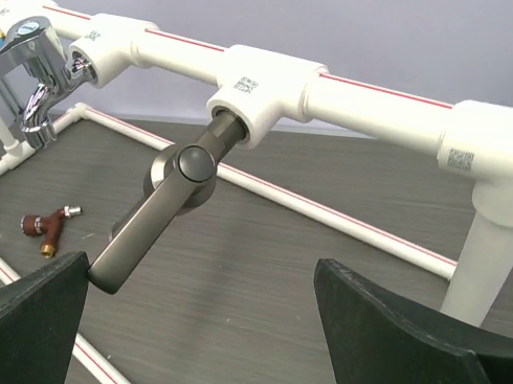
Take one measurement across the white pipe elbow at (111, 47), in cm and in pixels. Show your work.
Physical size: about 5.4 cm
Edge pixels: (103, 86), (118, 15)
Apparent size = sqrt((118 - 103)^2 + (86 - 15)^2) = 73 px
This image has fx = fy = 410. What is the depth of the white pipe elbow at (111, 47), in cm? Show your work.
Depth = focal length * physical size / apparent size = 410 * 5.4 / 73 = 30.3 cm
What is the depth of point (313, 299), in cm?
56.1
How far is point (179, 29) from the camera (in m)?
0.761
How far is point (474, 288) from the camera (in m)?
0.242
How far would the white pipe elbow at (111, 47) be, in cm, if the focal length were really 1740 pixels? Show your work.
Depth = focal length * physical size / apparent size = 1740 * 5.4 / 73 = 128.7 cm
